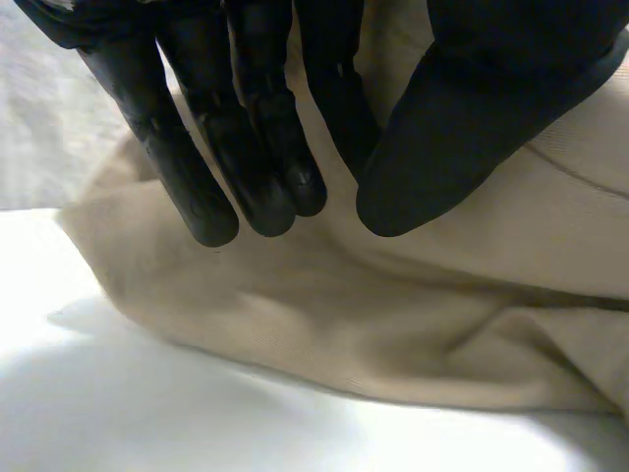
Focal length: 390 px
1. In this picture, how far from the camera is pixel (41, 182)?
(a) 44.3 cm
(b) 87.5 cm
a
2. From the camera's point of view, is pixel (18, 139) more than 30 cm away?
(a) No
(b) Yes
b
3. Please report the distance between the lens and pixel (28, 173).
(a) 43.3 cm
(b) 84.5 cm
a
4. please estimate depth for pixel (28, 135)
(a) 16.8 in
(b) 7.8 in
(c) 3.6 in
a
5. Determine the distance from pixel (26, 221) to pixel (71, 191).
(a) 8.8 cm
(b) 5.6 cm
a
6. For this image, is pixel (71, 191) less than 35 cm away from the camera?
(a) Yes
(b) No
b
